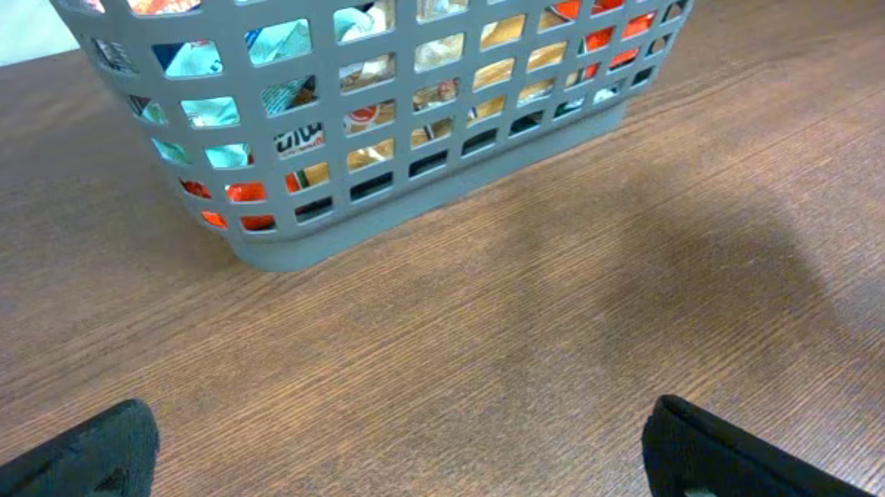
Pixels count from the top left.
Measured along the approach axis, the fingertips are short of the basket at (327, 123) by fifteen centimetres.
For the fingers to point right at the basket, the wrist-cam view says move up.
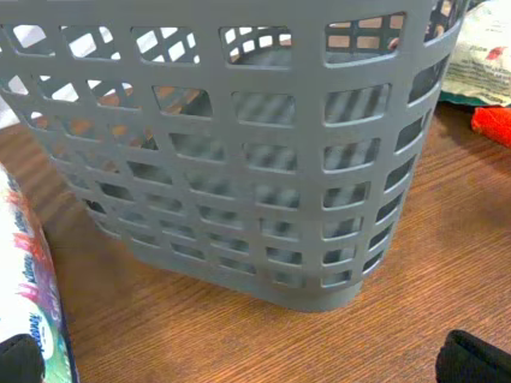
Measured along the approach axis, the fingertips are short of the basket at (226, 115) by eight centimetres.
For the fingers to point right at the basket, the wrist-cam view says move up.
